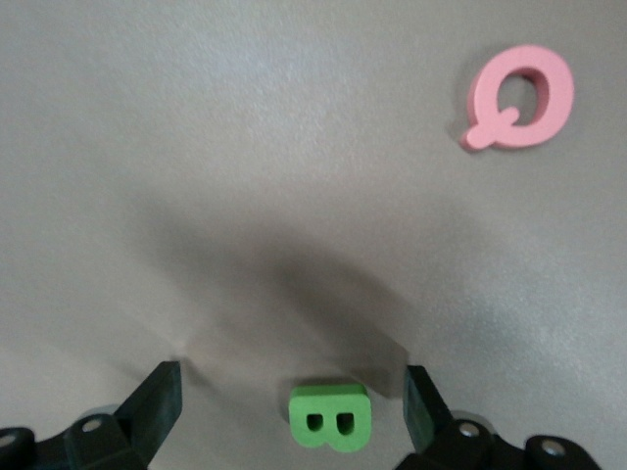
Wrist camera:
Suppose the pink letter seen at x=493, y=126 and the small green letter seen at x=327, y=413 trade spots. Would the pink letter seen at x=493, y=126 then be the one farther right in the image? No
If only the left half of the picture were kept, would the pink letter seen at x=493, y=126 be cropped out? Yes
